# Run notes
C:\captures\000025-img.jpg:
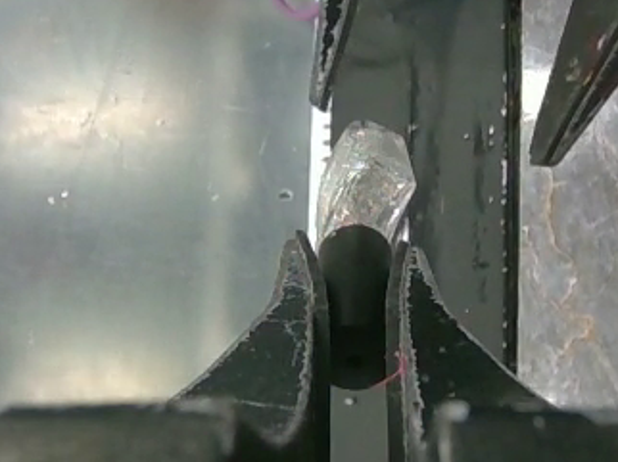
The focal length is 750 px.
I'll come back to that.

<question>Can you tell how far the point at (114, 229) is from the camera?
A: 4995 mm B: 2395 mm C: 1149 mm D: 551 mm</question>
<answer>D: 551 mm</answer>
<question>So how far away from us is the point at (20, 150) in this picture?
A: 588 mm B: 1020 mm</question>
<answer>A: 588 mm</answer>
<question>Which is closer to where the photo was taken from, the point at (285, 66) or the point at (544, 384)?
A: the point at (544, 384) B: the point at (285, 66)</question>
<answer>A: the point at (544, 384)</answer>
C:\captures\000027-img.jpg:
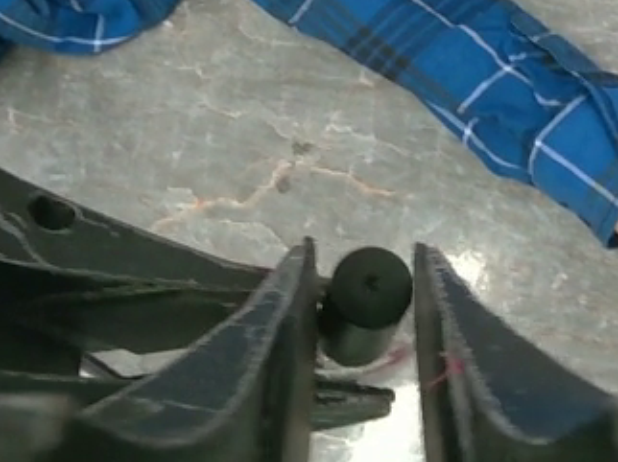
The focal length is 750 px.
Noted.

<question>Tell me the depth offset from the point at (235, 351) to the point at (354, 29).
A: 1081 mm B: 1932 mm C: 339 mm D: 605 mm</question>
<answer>C: 339 mm</answer>
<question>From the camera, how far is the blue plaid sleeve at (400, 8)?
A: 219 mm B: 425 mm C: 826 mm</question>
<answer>B: 425 mm</answer>
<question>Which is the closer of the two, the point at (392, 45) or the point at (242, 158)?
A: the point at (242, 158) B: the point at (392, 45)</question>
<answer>B: the point at (392, 45)</answer>
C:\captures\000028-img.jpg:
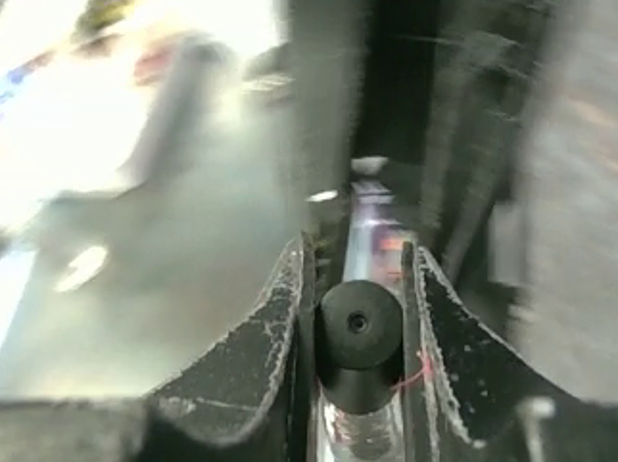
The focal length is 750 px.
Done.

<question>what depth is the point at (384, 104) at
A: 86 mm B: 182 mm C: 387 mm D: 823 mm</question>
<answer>B: 182 mm</answer>
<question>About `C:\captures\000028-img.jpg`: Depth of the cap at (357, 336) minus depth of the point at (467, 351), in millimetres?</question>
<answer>21 mm</answer>
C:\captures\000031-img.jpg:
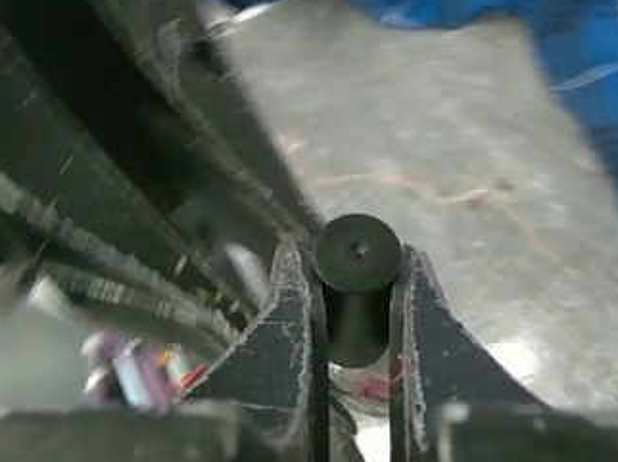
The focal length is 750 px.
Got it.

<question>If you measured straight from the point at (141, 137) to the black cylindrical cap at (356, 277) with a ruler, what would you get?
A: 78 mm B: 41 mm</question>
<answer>A: 78 mm</answer>
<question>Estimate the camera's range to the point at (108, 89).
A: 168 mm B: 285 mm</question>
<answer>A: 168 mm</answer>
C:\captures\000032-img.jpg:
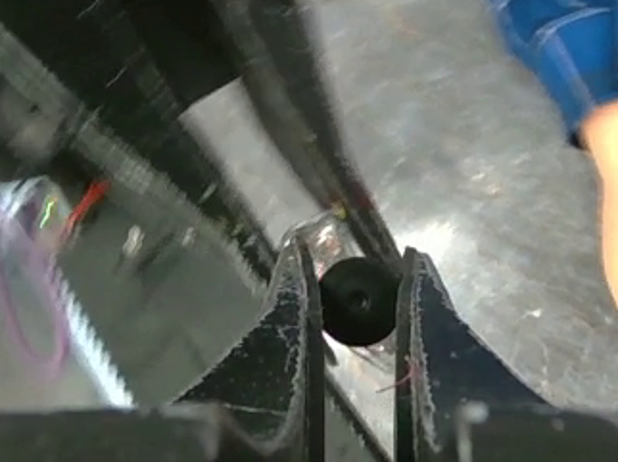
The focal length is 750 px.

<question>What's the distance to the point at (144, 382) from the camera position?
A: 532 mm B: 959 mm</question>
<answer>A: 532 mm</answer>
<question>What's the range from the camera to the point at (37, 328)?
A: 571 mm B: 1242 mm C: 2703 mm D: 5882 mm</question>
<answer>A: 571 mm</answer>
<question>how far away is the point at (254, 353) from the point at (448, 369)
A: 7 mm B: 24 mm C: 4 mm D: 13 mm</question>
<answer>B: 24 mm</answer>
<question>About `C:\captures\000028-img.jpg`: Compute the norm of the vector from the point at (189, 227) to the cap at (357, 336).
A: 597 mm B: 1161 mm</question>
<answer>A: 597 mm</answer>
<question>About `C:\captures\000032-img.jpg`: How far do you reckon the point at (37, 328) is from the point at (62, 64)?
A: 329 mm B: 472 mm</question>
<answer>B: 472 mm</answer>
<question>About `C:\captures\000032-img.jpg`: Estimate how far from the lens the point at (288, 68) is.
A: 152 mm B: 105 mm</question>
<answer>A: 152 mm</answer>
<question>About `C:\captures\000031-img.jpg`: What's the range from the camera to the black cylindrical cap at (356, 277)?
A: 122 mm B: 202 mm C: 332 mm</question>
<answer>A: 122 mm</answer>
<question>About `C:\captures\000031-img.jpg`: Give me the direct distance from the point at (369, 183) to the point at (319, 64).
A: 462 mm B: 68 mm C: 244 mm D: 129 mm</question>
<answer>D: 129 mm</answer>
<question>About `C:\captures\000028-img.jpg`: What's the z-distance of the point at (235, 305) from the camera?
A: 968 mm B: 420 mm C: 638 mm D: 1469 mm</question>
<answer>C: 638 mm</answer>
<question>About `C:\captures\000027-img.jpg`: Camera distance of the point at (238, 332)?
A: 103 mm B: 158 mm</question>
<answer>A: 103 mm</answer>
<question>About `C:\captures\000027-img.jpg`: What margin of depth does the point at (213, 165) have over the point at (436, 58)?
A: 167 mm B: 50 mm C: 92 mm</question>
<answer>C: 92 mm</answer>
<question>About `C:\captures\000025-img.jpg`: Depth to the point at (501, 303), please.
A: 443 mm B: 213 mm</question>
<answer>A: 443 mm</answer>
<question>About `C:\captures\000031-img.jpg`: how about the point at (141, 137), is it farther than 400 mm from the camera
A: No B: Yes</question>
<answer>A: No</answer>
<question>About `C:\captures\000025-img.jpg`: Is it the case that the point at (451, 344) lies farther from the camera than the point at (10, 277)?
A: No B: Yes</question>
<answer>A: No</answer>
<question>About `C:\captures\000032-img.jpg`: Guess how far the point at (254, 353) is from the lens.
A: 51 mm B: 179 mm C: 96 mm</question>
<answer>C: 96 mm</answer>
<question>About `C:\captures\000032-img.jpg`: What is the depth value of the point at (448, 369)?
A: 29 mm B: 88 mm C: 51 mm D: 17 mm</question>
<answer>B: 88 mm</answer>
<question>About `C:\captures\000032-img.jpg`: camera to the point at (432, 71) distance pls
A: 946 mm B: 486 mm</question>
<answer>B: 486 mm</answer>
